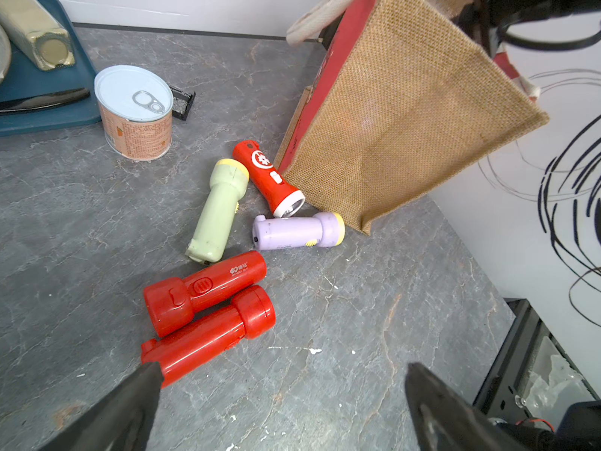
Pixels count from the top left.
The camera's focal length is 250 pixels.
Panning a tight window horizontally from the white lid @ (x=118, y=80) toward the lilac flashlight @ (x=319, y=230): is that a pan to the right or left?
Right
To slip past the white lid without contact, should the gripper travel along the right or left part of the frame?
Right
